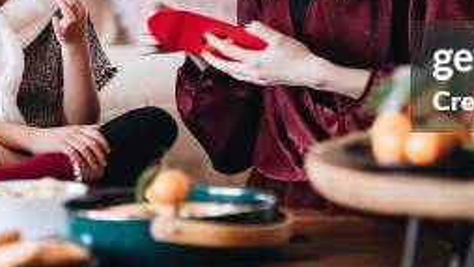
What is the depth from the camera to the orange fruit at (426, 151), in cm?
113.8
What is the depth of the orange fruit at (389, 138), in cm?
116.2
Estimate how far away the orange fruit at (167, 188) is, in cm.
129.5
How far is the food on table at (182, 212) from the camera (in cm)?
129.7
